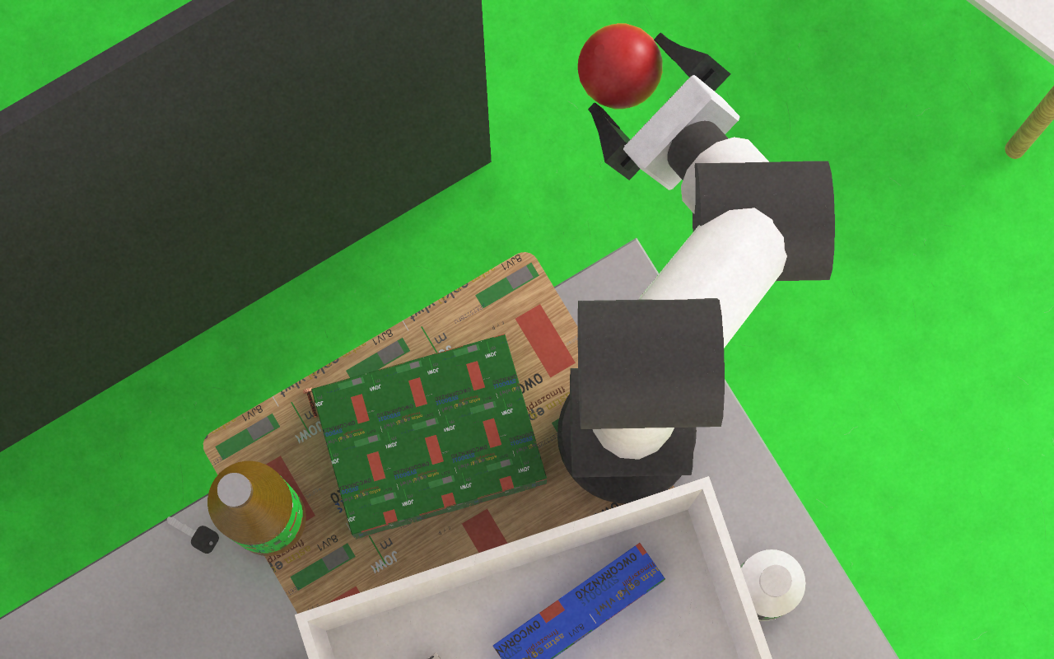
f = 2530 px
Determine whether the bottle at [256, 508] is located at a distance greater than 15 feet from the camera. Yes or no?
No.
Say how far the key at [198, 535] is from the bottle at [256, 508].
0.8 feet.
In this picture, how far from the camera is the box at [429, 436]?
8.2 feet.
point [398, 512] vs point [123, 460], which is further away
Point [123, 460].
